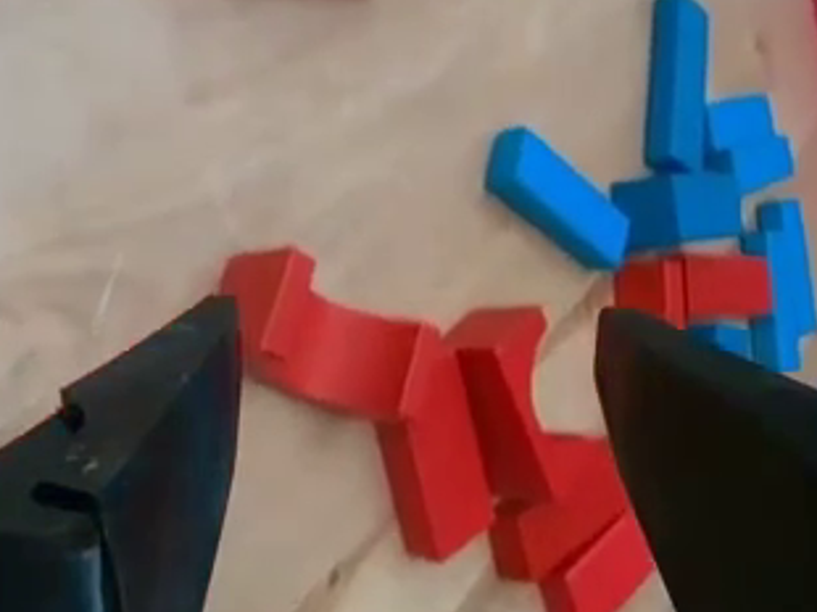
[request] Before I do anything, I need to know how wide the blue block near column 536, row 183 is.
1: 0.7 cm 2: 1.4 cm 3: 5.6 cm 4: 2.8 cm
[reply] 4
[request] Please tell me the depth of the blue block near column 536, row 183 as seen from the camera.
1: 214.1 cm 2: 32.4 cm 3: 60.8 cm 4: 114.1 cm
[reply] 2
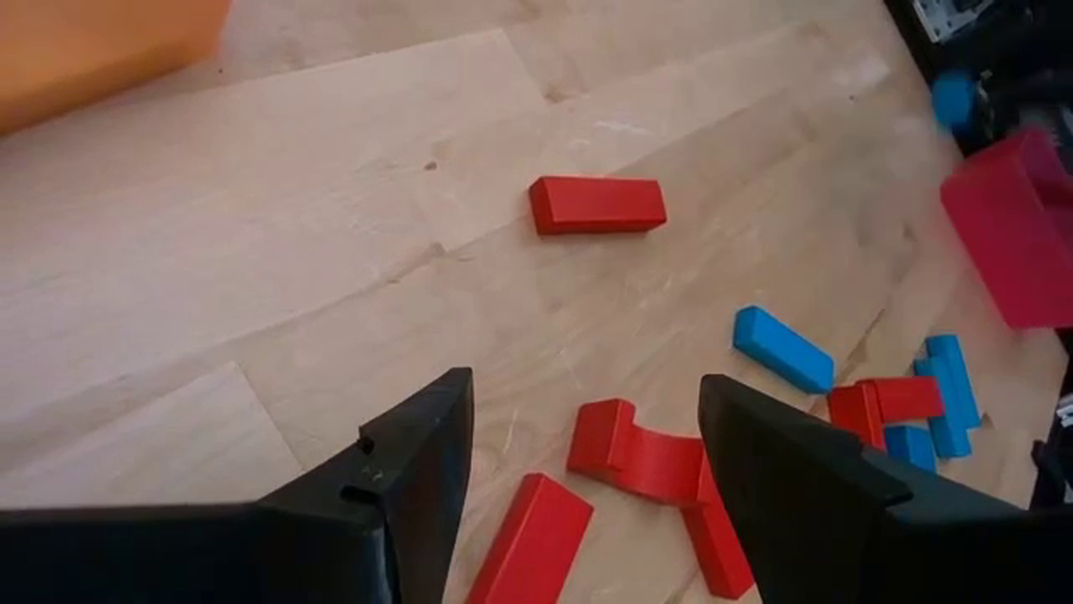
[request] Before I do anything, I need to know how wide the red block near column 579, row 203 is.
[reply] 2.7 cm
[request] Please tell me the depth of the blue block near column 765, row 338 as seen from the camera.
1: 51.2 cm 2: 31.6 cm
[reply] 2
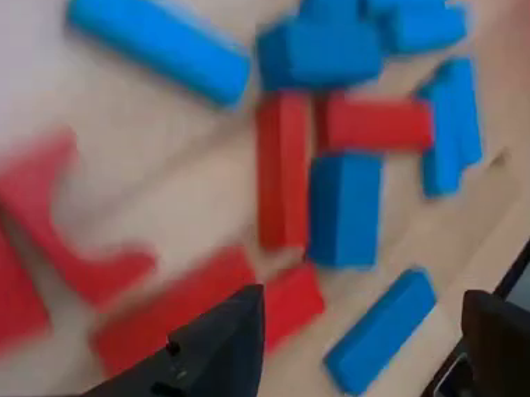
[request] Before I do anything, I need to know how wide the long red block near column 283, row 112 is.
1: 2.5 cm 2: 1.3 cm 3: 9.9 cm 4: 5.0 cm
[reply] 1
[request] Please tell me the depth of the long red block near column 283, row 112 as seen from the camera.
1: 11.7 cm 2: 21.7 cm 3: 74.5 cm 4: 40.2 cm
[reply] 2
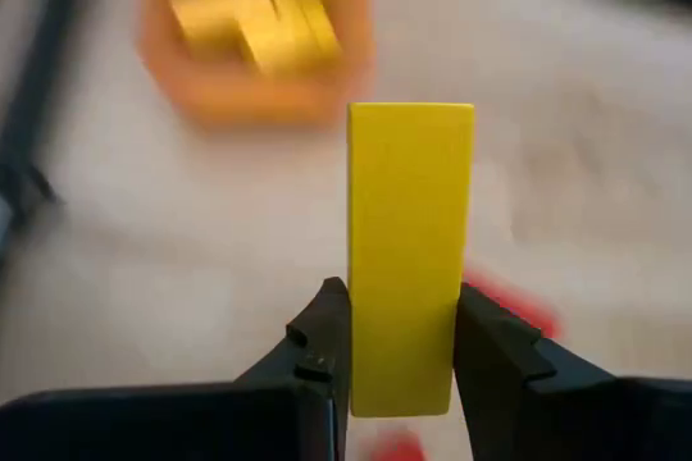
[request] Before I do anything, I need to know how wide the yellow block near column 409, row 138 is.
1: 3.5 cm 2: 2.5 cm
[reply] 2
[request] Please tell me the depth of the yellow block near column 409, row 138 as seen from the camera.
1: 4.5 cm 2: 16.3 cm 3: 8.5 cm 4: 2.3 cm
[reply] 3
